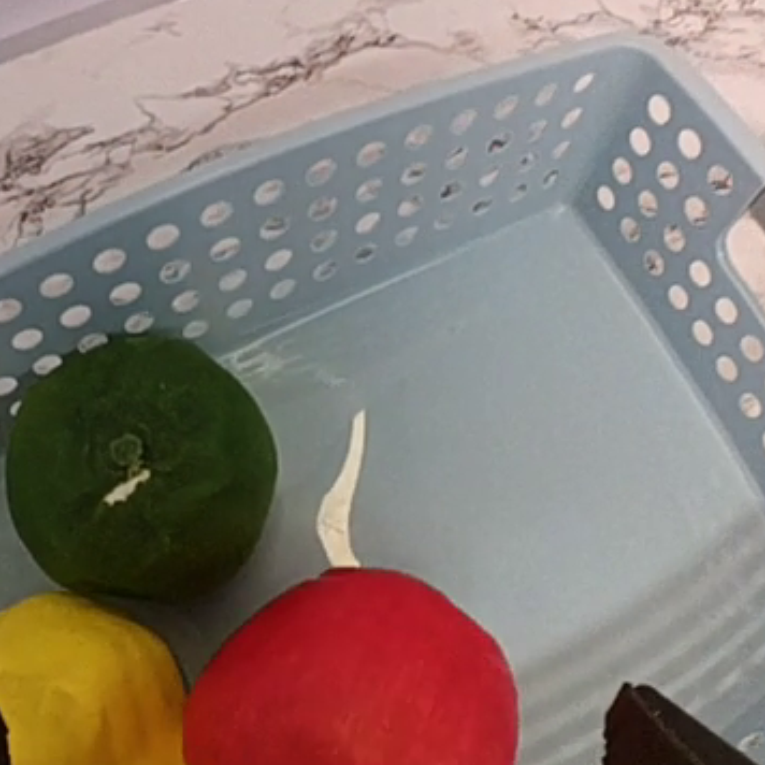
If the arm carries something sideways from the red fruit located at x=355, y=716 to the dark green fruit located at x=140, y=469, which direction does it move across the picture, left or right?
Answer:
left
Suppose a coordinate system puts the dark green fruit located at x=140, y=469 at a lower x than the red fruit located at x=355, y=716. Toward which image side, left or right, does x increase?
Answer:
right
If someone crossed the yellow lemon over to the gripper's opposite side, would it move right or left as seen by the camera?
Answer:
right
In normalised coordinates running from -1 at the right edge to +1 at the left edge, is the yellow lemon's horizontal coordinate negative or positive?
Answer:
positive
